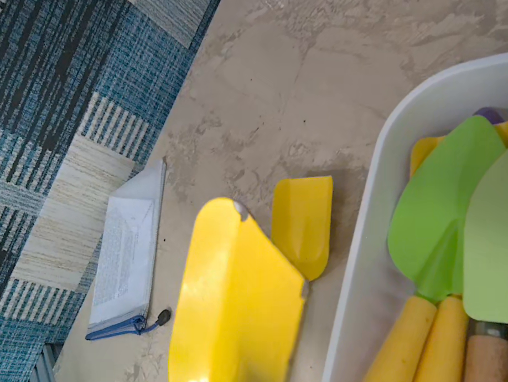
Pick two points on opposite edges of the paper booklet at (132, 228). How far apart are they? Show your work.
Real size ≈ 24.1 cm
Edges: (115, 334), (142, 170)
Size in the image = √((142 − 115)² + (334 − 170)²) = 166 px
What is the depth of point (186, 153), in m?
0.546
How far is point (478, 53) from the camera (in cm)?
28.6
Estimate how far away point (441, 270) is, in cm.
22.1
